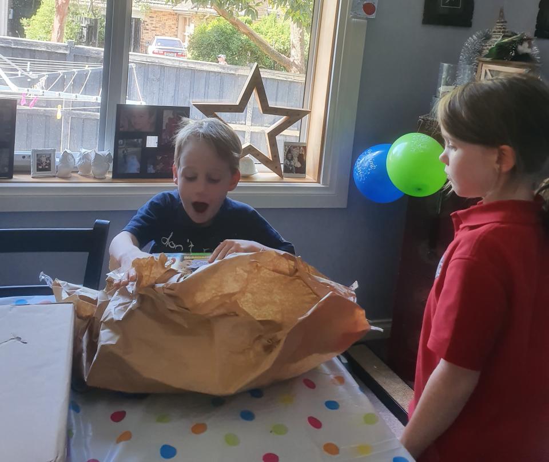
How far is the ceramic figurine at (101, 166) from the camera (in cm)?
198.8
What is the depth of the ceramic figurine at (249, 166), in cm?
219.9
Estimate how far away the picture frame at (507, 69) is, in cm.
196.7
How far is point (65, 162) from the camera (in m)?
1.961
